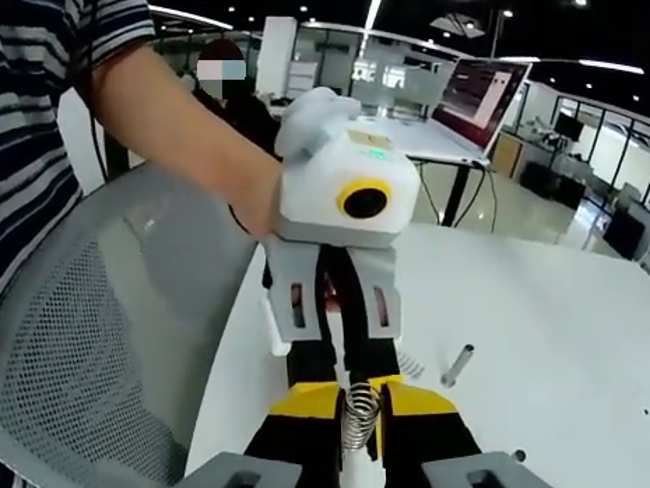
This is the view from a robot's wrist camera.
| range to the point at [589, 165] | 3.316 m. |
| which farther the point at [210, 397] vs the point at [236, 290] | The point at [236, 290]. |
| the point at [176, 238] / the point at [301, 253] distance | 0.214 m. |
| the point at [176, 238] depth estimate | 0.314 m. |
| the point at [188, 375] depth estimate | 0.259 m. |
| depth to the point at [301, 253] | 0.170 m. |
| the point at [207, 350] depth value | 0.297 m. |
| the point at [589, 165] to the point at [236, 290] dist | 5.511 m. |
